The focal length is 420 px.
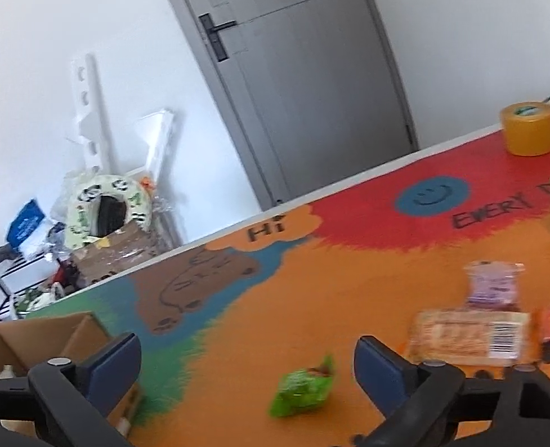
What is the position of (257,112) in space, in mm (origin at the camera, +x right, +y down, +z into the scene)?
(-76, -513, 1901)

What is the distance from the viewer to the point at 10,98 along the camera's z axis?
1.697 metres

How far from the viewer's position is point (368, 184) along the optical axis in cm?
56.3

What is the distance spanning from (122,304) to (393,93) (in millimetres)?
1782

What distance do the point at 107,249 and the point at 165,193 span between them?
1.400ft

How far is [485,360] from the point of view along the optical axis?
9.70 inches

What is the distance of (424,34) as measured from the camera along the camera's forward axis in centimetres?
144.0

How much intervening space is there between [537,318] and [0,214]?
2357mm

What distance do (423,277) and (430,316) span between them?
8.2 centimetres

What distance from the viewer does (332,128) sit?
1978 millimetres

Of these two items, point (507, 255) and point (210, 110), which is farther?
point (210, 110)

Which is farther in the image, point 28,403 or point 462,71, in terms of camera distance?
point 462,71

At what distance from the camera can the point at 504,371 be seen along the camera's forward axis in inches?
9.58

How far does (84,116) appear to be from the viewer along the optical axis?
5.579 feet

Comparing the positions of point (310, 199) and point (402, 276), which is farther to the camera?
point (310, 199)

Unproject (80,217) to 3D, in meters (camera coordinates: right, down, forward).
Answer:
(-0.809, -0.030, 1.633)

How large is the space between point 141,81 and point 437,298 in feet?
5.787

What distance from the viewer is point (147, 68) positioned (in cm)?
175.1

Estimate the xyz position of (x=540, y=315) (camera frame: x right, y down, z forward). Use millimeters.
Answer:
(189, 62, 250)

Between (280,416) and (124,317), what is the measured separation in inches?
11.27

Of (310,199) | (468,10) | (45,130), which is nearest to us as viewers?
(310,199)

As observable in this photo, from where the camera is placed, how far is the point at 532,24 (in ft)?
2.654

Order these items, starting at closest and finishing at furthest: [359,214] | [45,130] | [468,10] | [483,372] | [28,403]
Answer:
[28,403]
[483,372]
[359,214]
[468,10]
[45,130]
